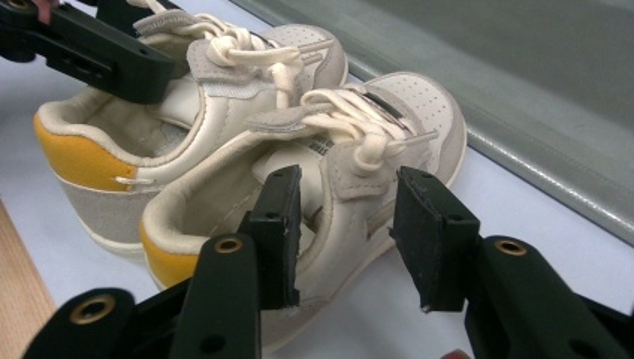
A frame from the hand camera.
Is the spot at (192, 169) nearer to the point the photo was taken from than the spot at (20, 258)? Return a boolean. True
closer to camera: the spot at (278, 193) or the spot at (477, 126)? Pretty sure it's the spot at (278, 193).
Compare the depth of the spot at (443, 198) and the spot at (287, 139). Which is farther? I think the spot at (287, 139).
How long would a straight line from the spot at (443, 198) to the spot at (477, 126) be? Roughly 12.9 cm in a straight line.
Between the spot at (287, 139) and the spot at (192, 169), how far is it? Roughly 3.0 cm in a straight line.
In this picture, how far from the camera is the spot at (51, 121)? Somewhere near 10.4 cm.
